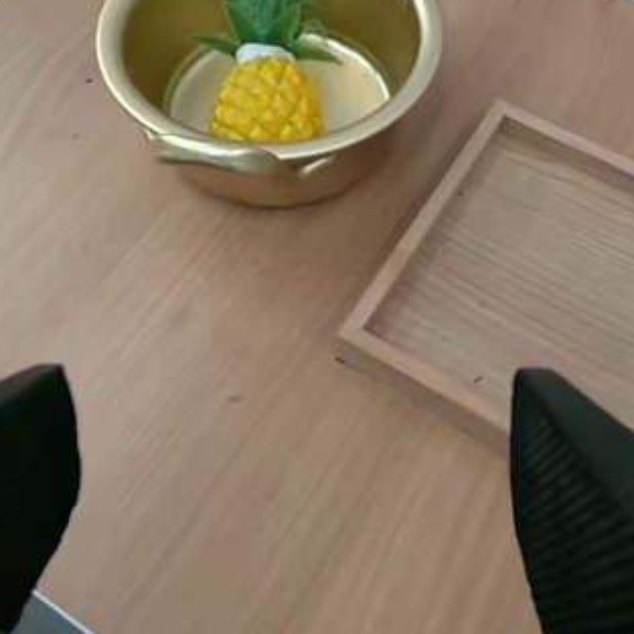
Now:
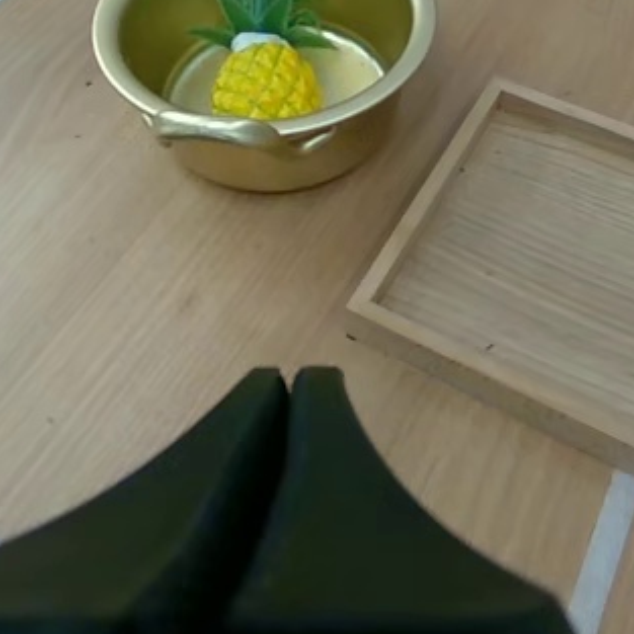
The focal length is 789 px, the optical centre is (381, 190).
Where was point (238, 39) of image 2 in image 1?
[242, 50]
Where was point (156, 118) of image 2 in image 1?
[157, 137]
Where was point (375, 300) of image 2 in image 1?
[367, 328]
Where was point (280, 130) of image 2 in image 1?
[280, 155]
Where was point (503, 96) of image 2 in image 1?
[506, 121]
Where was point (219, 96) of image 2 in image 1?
[221, 110]
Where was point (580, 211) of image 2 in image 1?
[575, 244]
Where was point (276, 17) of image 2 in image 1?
[282, 29]
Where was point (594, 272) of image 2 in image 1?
[585, 308]
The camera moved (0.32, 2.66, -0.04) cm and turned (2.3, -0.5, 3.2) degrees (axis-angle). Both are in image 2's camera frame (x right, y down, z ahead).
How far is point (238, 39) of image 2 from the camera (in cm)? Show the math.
Match in image 1: (242, 50)
Lens distortion: small
With the camera's turn undone = (242, 50) rotated by (-2.3, 0.5, -3.2) degrees = (243, 90)
Parallax in y = 90 - 39 = 51 px
Pixels from centre = 90 - 190 = -100 px
Depth = (focal length * move down - pixels from centre * move ahead) / parallax = (789 * 2.66 - (-100) * (-0.04)) / 51 = (2098.74 - 4) / 51 = 2094.74 / 51 = 41.1 cm
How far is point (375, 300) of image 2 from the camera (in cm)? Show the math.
Match in image 1: (367, 328)
Lens distortion: small
With the camera's turn undone = (367, 328) rotated by (-2.3, 0.5, -3.2) degrees = (382, 361)
Parallax in y = 361 - 300 = 61 px
Pixels from centre = 361 - 190 = 171 px
Depth = (focal length * move down - pixels from centre * move ahead) / parallax = (789 * 2.66 - 171 * (-0.04)) / 61 = (2098.74 - (-6.84)) / 61 = 2105.58 / 61 = 34.5 cm
